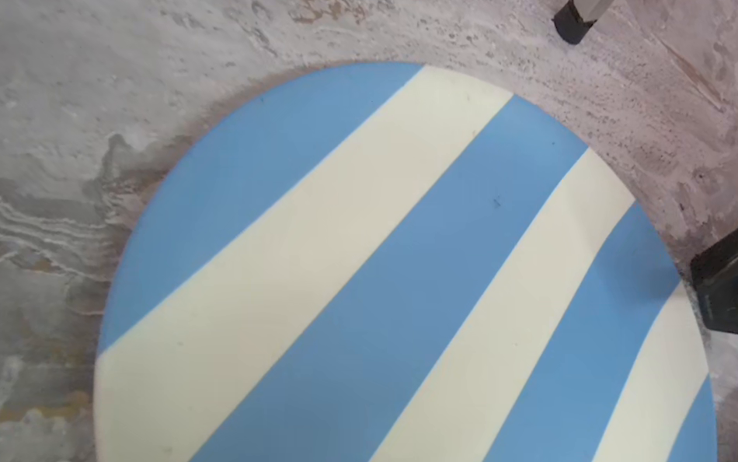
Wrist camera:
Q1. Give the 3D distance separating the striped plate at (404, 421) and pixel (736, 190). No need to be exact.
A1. 0.22 m

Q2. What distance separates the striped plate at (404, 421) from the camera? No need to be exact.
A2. 0.15 m

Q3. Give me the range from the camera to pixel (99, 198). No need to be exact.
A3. 0.15 m

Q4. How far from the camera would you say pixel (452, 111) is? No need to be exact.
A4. 0.20 m

